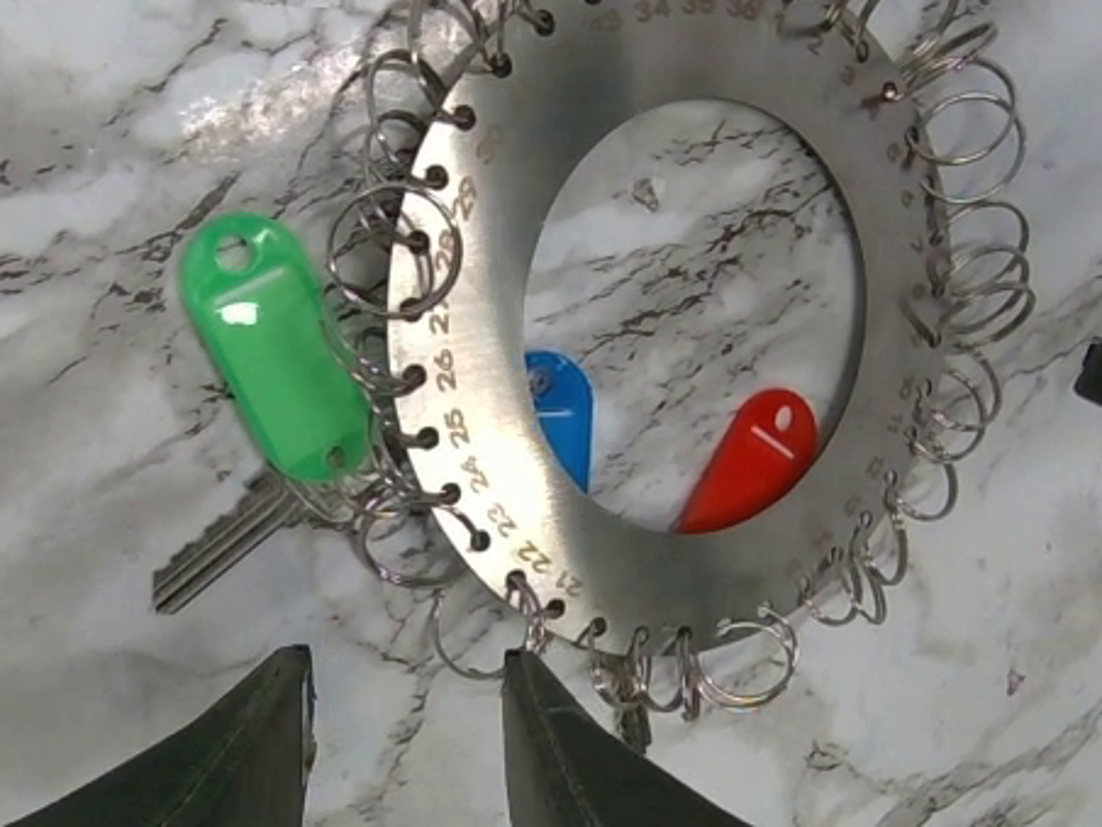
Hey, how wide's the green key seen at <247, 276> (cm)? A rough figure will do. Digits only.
2
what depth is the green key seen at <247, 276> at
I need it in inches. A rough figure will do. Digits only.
6
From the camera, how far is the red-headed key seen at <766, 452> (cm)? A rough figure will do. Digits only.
21
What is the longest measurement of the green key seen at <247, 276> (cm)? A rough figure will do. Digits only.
5
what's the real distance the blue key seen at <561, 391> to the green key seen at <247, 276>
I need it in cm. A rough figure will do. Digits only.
6
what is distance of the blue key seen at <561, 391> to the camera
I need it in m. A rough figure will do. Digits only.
0.19
